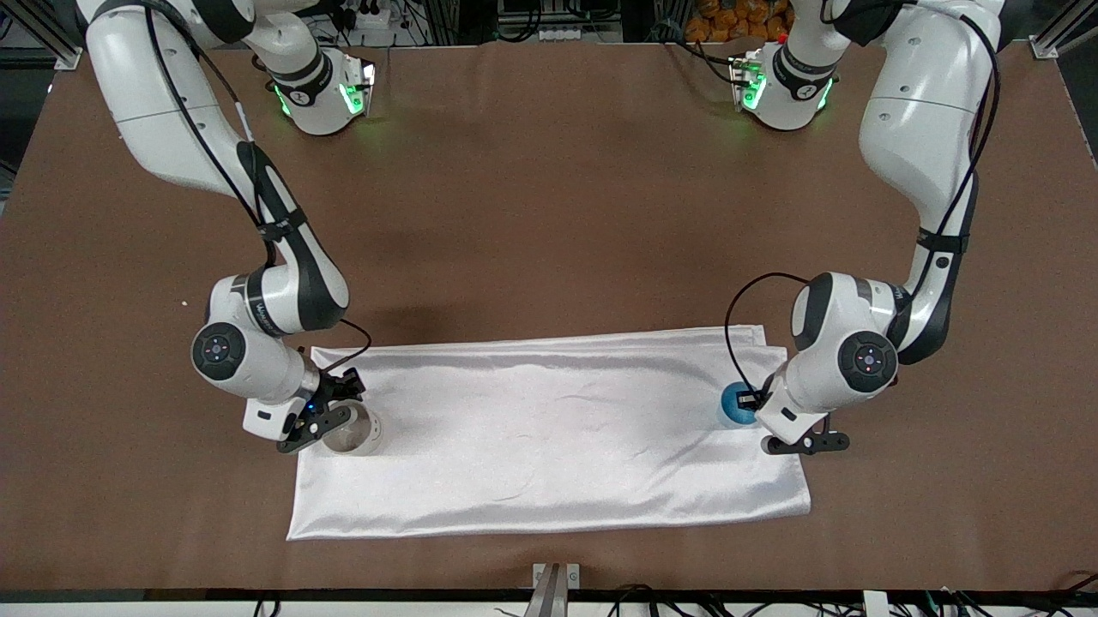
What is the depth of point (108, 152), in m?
1.271
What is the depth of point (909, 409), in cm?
104.4
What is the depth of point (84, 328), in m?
1.130
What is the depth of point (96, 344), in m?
1.117
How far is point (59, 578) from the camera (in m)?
0.975
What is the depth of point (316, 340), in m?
1.107
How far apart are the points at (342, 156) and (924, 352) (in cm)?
114.4
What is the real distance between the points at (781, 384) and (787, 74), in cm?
70.3
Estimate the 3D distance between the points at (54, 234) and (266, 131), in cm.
48.3
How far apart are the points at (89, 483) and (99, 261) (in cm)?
45.9
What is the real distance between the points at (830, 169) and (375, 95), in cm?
103.6
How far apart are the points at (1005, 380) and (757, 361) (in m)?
0.461
